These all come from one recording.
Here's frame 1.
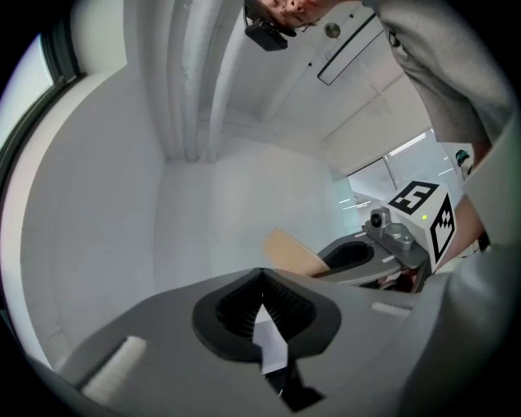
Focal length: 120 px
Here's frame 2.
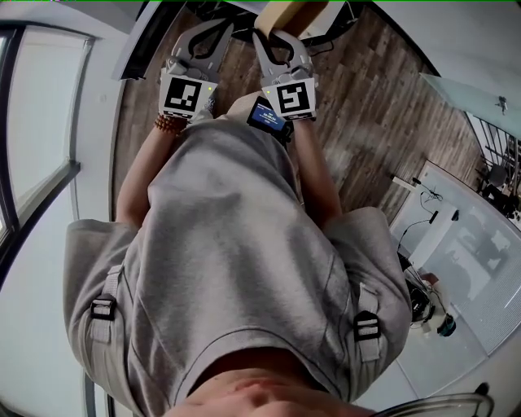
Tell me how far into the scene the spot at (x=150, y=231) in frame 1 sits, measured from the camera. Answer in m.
~0.78 meters
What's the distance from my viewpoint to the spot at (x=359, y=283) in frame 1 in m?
~0.08 meters
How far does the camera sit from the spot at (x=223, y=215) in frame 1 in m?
~1.13 meters
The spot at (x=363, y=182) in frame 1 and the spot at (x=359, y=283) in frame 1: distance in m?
~3.99 meters
